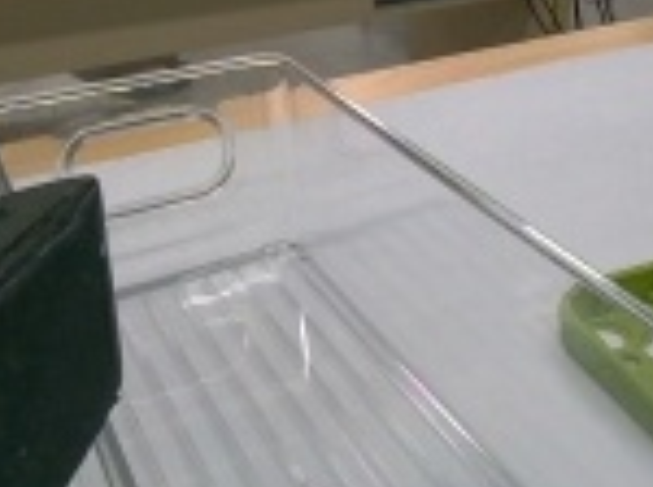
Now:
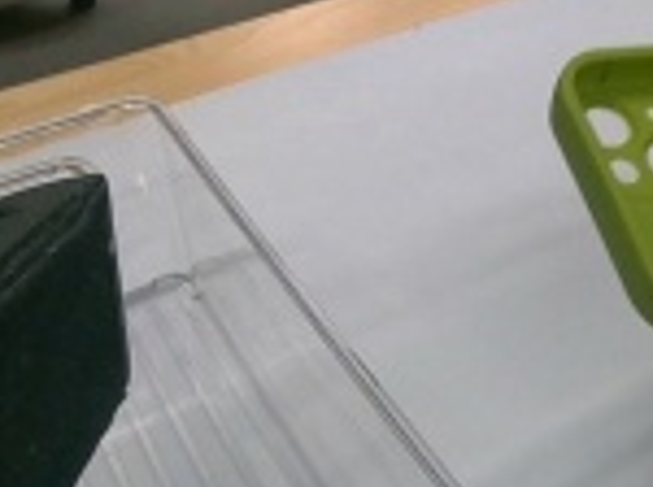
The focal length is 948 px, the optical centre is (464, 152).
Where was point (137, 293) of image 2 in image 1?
[245, 255]
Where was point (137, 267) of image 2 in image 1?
[244, 237]
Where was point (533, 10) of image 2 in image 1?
[603, 65]
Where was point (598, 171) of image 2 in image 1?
moved
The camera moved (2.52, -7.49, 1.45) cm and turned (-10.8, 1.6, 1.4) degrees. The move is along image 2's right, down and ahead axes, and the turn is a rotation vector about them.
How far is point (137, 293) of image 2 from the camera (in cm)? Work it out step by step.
Same point in image 1: (245, 255)
Lens distortion: small
Without the rotation = (245, 255) rotated by (10.8, -1.6, -1.4) degrees = (218, 82)
Disparity in y = 82 - 293 = -211 px
Pixels from centre = 82 - 152 = -70 px
Depth = (focal length * move down - pixels from centre * move ahead) / disparity = (948 * (-7.49) - (-70) * 1.45) / (-211) = (-7100.52 - (-101.5)) / (-211) = -6999.02 / (-211) = 33.2 cm
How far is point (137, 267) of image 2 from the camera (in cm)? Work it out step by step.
Same point in image 1: (244, 237)
Lens distortion: small
Without the rotation = (244, 237) rotated by (10.8, -1.6, -1.4) degrees = (216, 63)
Disparity in y = 63 - 267 = -204 px
Pixels from centre = 63 - 152 = -89 px
Depth = (focal length * move down - pixels from centre * move ahead) / disparity = (948 * (-7.49) - (-89) * 1.45) / (-204) = (-7100.52 - (-129.05)) / (-204) = -6971.47 / (-204) = 34.2 cm
